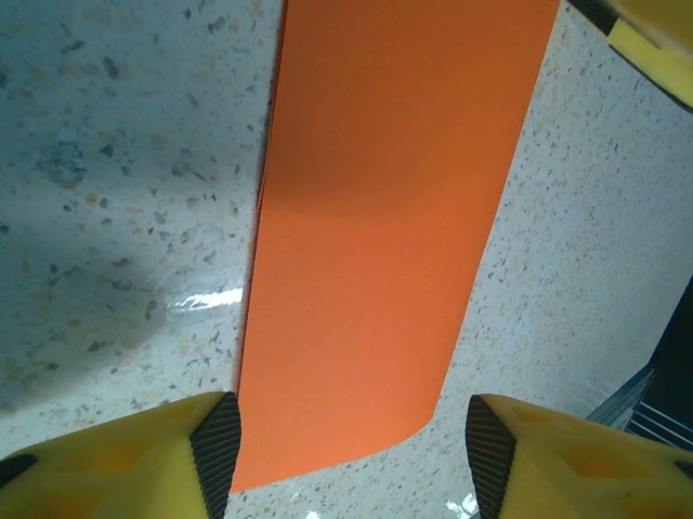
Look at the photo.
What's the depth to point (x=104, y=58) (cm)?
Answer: The camera is 8 centimeters from point (x=104, y=58).
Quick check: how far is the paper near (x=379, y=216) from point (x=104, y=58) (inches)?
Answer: The distance is about 3 inches.
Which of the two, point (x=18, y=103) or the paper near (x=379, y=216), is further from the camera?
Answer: That's the paper near (x=379, y=216).
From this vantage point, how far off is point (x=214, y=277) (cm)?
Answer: Roughly 11 centimeters.
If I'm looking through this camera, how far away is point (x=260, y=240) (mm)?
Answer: Somewhere near 111 millimeters.
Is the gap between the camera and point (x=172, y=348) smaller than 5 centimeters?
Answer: nope
